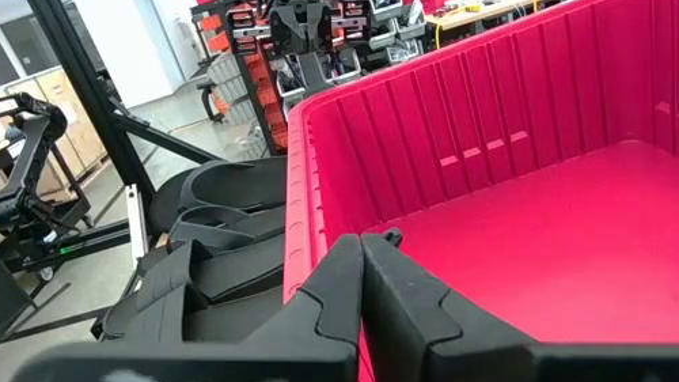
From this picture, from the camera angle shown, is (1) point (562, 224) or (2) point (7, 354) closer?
(1) point (562, 224)

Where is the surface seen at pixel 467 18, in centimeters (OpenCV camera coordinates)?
(65.2, -88.2, 224.4)

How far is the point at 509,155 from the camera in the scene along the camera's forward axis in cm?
47.1

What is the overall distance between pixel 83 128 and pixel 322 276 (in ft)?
16.28

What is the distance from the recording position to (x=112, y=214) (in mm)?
3338

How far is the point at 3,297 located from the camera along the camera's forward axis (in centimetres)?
236.0

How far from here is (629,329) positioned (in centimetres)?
29.9

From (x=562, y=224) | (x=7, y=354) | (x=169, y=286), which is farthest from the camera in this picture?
(x=7, y=354)

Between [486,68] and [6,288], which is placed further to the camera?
[6,288]

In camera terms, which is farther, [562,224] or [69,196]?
[69,196]

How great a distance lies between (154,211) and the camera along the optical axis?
0.76 m

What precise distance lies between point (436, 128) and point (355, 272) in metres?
0.39

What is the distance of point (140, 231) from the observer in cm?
75.0

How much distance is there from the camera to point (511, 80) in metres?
0.44

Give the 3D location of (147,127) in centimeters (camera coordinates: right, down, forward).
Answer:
(-33.5, -11.1, 74.0)

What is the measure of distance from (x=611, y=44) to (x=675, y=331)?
273 millimetres

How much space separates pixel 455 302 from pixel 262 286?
50.2 cm

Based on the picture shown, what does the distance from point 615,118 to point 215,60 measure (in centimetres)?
281.5

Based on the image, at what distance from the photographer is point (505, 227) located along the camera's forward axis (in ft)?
1.38

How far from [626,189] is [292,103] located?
217.1cm

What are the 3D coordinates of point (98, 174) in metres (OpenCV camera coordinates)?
(-2.399, -0.161, 4.202)

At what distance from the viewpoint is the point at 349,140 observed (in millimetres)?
450

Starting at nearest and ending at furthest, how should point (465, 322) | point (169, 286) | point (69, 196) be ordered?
point (465, 322)
point (169, 286)
point (69, 196)
